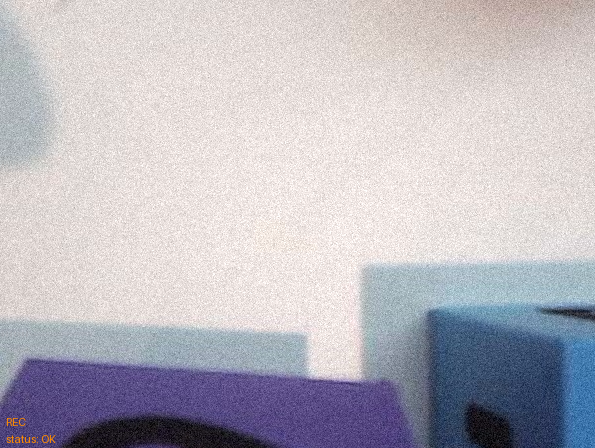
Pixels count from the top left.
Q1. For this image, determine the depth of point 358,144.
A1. about 152 millimeters

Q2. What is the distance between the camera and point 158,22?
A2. about 146 millimeters

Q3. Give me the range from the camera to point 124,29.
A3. about 145 millimeters

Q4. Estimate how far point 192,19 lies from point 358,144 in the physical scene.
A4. about 33 millimeters

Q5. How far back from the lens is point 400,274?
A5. about 153 millimeters

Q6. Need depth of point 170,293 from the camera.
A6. about 146 millimeters

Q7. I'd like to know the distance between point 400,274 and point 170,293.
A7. about 39 millimeters

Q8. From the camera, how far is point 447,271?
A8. about 154 millimeters

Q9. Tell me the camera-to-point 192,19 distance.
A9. about 147 millimeters

